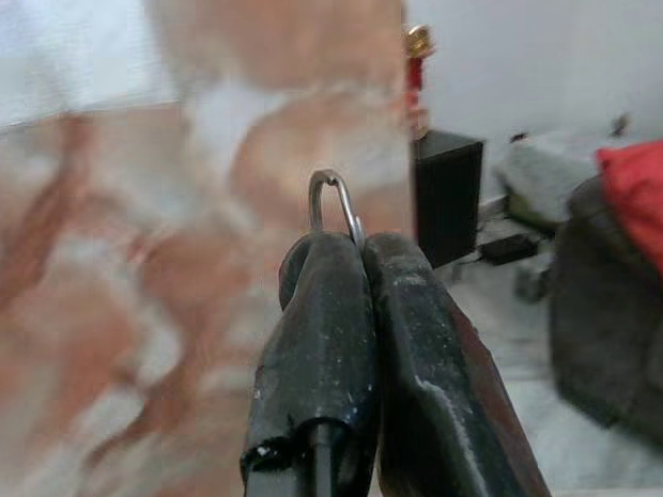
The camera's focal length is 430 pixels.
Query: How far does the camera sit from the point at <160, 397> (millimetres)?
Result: 202 millimetres
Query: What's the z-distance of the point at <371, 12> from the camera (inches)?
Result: 7.5 inches
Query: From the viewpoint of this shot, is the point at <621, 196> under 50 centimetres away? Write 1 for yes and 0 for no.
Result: 0
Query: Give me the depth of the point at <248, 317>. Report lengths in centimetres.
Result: 21.3 centimetres
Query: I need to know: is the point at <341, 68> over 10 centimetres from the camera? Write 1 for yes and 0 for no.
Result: 1
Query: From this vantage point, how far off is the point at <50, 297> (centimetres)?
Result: 16.4 centimetres
